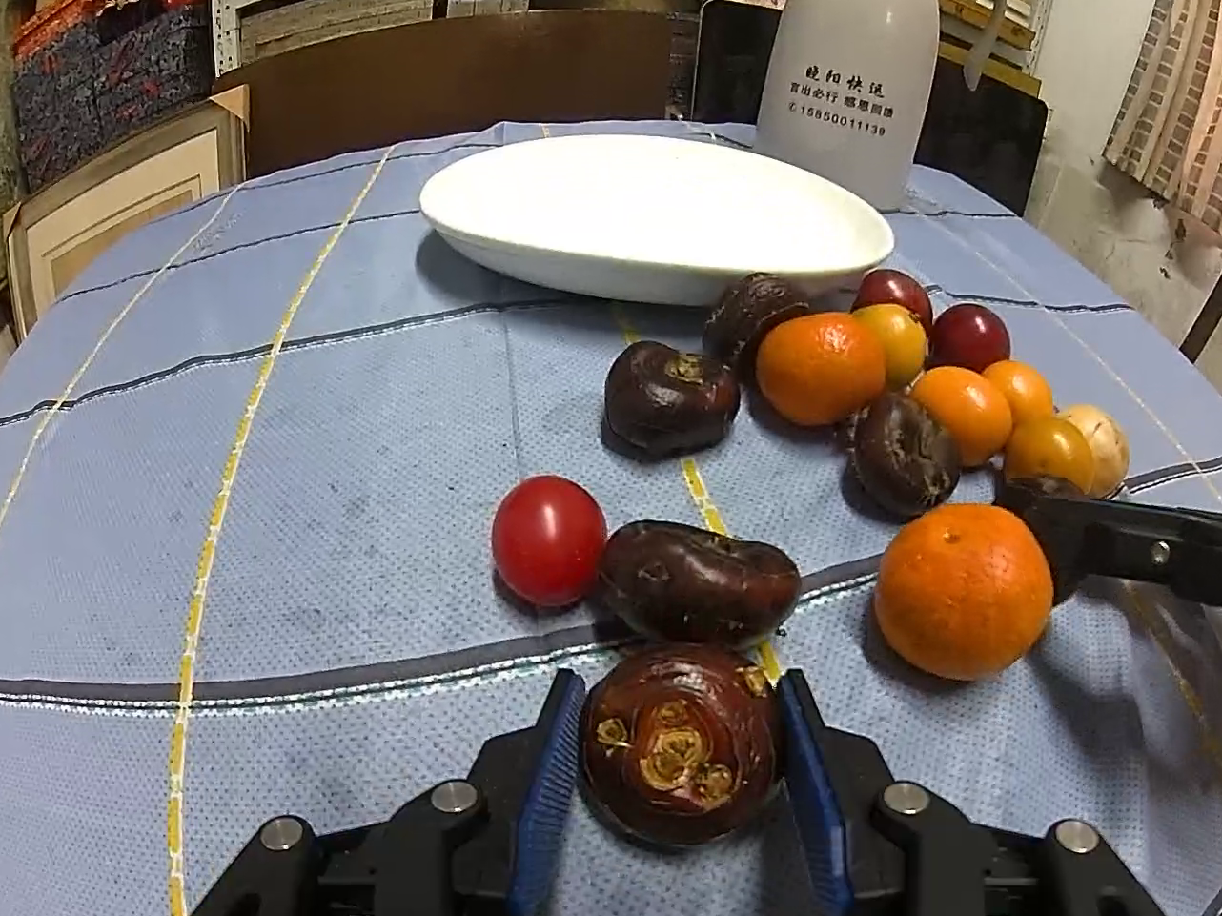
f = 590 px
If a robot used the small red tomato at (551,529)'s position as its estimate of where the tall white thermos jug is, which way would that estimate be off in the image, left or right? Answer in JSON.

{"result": "left"}

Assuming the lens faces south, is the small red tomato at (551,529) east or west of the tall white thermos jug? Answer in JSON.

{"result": "east"}

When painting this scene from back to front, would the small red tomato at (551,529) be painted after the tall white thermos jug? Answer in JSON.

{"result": "yes"}

